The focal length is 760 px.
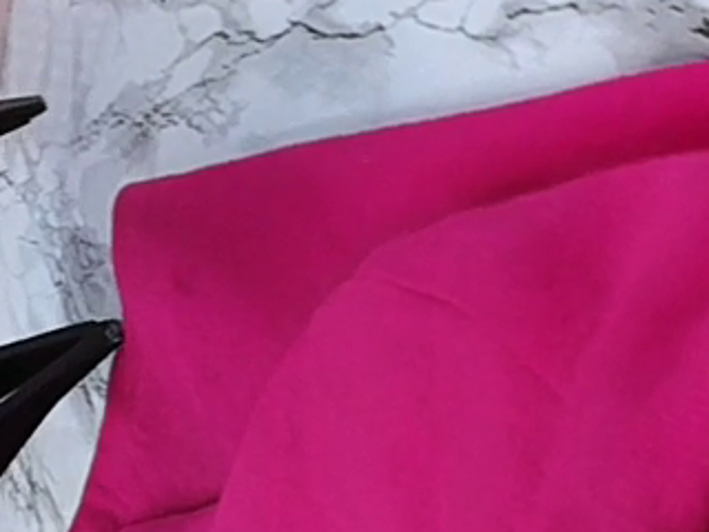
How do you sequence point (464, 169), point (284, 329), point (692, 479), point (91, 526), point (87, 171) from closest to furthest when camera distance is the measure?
1. point (692, 479)
2. point (464, 169)
3. point (284, 329)
4. point (91, 526)
5. point (87, 171)

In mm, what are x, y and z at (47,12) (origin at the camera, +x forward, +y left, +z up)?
(352, 159, 129)

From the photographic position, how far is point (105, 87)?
287mm

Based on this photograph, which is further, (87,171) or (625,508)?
(87,171)

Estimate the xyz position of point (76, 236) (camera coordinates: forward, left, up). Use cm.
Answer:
(30.0, 11.5, 1.3)

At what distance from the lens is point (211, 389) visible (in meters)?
0.206

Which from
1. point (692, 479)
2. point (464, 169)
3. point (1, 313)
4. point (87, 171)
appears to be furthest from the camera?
point (1, 313)

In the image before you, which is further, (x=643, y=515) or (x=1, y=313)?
(x=1, y=313)

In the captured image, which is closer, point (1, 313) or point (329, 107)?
point (329, 107)

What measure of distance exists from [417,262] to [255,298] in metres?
0.076

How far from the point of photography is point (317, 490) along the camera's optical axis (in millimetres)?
141

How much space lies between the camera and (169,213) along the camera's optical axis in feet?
0.711

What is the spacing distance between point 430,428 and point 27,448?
29.3cm

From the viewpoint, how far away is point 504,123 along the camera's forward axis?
13.5cm

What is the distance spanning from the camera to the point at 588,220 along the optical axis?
99 millimetres

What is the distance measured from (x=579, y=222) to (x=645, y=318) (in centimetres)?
2.1

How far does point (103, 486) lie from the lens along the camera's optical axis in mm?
257

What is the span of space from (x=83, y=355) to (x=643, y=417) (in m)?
0.212

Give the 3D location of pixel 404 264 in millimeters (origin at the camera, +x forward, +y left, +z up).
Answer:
(122, -8, 0)

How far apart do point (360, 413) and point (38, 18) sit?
12.87 inches

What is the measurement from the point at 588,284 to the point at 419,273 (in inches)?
1.17

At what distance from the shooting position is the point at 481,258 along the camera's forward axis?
0.363ft

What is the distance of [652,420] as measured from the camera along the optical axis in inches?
3.00
